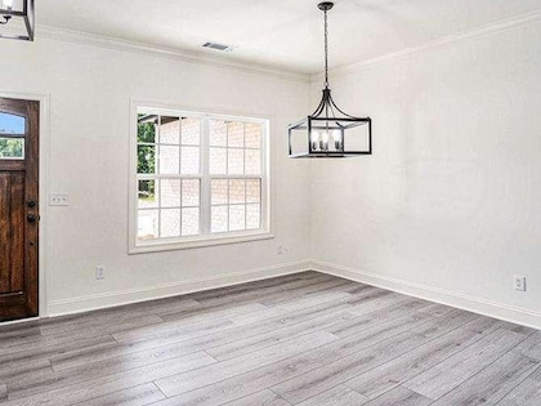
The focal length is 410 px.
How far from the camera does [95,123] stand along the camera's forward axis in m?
4.07

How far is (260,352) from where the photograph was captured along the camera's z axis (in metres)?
3.29

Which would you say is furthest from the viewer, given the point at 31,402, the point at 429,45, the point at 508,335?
the point at 429,45

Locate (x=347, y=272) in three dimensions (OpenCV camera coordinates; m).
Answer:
(1.00, 0.92, 5.65)

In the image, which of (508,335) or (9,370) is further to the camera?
(508,335)

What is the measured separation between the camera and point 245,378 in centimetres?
288

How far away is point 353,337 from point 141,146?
2.95 metres

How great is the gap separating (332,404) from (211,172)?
3208mm

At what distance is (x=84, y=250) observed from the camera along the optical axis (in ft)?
13.3

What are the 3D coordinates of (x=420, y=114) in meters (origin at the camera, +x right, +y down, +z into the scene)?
(1.68, -1.01, 4.79)

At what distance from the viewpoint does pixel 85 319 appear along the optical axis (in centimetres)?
386

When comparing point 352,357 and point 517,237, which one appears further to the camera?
point 517,237

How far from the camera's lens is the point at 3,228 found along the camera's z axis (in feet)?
11.9

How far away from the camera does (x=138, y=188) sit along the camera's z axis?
4507 millimetres

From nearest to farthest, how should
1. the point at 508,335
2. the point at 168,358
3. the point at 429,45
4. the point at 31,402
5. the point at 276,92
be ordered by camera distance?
1. the point at 31,402
2. the point at 168,358
3. the point at 508,335
4. the point at 429,45
5. the point at 276,92

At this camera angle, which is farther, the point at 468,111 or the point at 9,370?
the point at 468,111

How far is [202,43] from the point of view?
14.3 ft

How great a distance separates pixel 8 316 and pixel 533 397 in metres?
4.18

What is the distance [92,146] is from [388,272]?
12.2ft

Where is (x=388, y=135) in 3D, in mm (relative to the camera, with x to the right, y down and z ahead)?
(1416, -824, 5124)

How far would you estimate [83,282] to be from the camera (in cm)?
407

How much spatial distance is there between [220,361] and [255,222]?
271cm

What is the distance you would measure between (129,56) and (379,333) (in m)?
3.71
